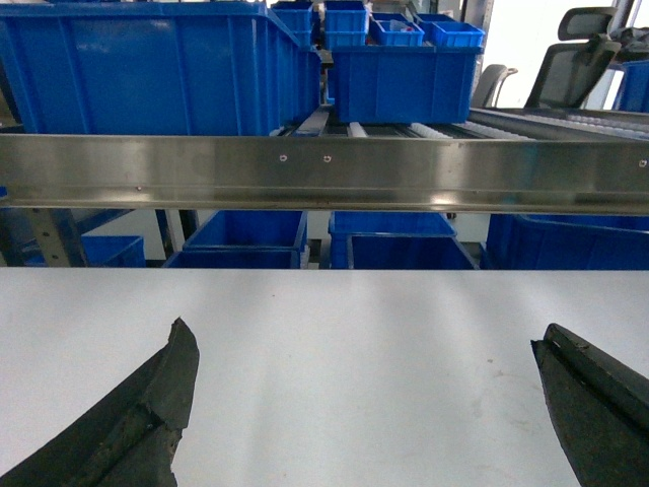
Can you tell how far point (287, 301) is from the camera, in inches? About 20.6 inches from the camera.
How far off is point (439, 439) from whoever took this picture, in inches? Approximately 14.1 inches.
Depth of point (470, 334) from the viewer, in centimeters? Maybe 47.8 centimeters.
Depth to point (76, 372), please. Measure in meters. The depth is 0.423 meters.
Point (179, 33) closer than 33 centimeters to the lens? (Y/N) N
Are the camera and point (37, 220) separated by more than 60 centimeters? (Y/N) Y
